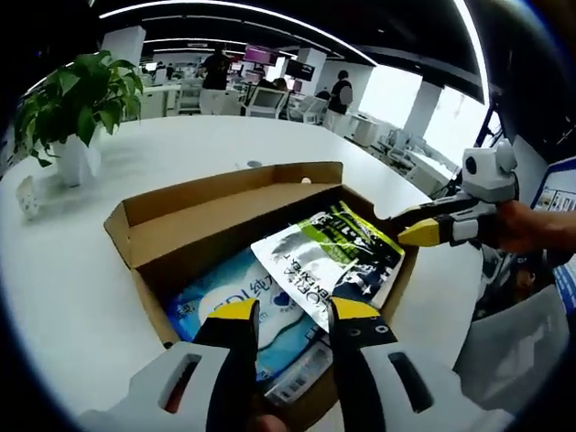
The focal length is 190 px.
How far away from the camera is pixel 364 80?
14.658 feet

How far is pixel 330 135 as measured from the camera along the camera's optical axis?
39.95 inches

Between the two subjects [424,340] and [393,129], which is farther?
[393,129]

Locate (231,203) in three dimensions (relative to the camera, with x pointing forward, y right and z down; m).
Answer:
(0.269, -0.081, -0.018)

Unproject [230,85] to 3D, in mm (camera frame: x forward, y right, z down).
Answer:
(2547, -967, -2130)

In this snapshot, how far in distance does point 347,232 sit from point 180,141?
550 mm

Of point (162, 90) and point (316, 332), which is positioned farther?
point (162, 90)

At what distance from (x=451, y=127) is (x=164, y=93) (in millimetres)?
5704

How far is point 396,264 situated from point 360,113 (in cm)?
563.2

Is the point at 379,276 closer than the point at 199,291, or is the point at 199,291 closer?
the point at 199,291

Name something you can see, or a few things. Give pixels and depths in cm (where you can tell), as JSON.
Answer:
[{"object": "open cardboard shoe box", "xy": [146, 231], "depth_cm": 18.4}, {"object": "round white table", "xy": [78, 298]}, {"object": "potted plant", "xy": [73, 97]}]

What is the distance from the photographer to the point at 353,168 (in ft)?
2.111

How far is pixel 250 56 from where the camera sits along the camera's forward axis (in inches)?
89.57

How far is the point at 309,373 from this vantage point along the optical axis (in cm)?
12.8

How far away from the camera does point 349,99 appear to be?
302.3 centimetres

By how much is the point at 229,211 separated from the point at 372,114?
576.4 cm

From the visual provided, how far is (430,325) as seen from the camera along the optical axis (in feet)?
0.692

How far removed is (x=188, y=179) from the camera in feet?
1.177
